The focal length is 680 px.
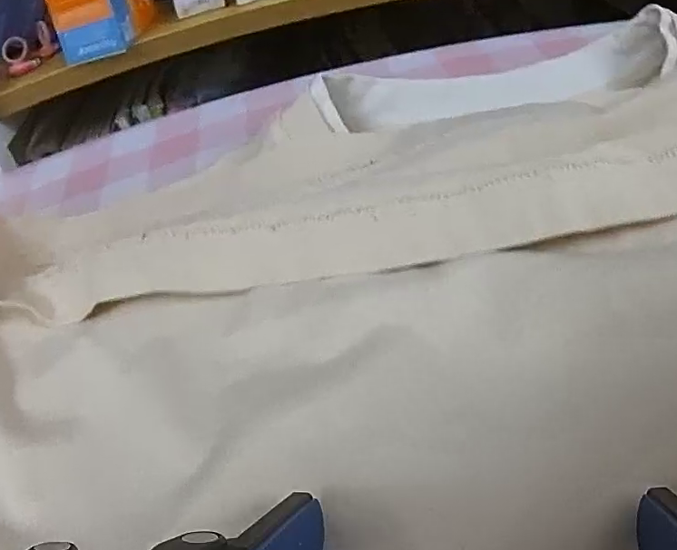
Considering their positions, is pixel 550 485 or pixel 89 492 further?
pixel 89 492

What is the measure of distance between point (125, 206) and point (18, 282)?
0.057 m

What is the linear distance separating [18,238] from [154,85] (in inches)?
8.42

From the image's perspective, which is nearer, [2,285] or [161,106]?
[2,285]

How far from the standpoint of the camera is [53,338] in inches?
9.37

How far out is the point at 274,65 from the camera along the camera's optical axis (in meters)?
0.471

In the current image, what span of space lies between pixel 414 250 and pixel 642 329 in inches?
3.12

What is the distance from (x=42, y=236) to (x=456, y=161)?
0.173 m

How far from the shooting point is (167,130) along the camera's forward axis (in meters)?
0.355

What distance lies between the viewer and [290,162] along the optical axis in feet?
0.918

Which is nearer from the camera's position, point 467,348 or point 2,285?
point 467,348

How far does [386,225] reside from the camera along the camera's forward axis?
231mm

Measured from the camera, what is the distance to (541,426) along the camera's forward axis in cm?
17.1

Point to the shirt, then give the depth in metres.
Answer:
[481, 349], 0.194 metres

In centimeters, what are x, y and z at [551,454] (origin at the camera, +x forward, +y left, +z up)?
(16.4, -5.4, -4.6)

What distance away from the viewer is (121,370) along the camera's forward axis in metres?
0.219

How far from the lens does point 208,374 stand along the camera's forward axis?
0.210m

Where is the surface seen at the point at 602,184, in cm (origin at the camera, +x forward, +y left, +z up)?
(22.1, -9.0, 3.3)
